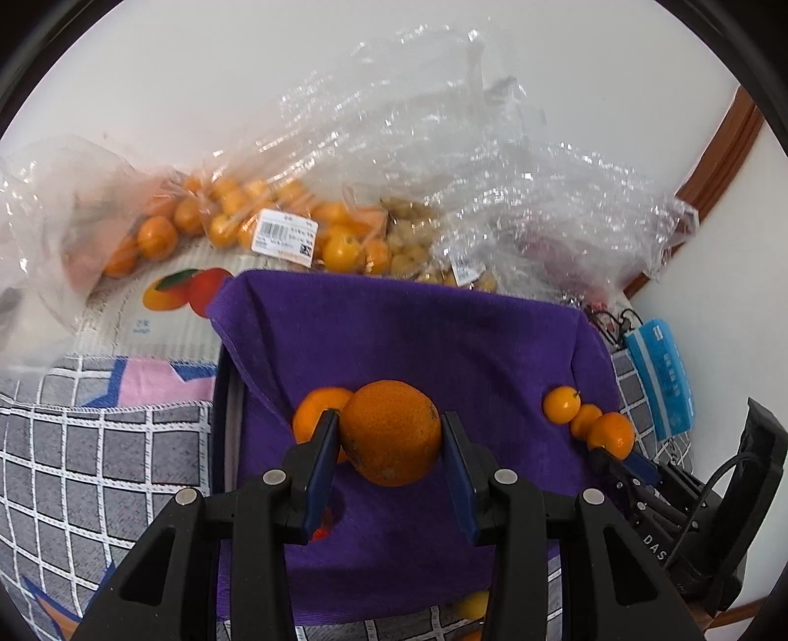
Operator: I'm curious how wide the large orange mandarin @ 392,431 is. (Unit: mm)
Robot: 36 mm
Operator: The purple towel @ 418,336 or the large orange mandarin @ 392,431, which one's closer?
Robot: The large orange mandarin
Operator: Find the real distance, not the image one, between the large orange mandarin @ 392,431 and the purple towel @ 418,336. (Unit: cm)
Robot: 14.0 cm
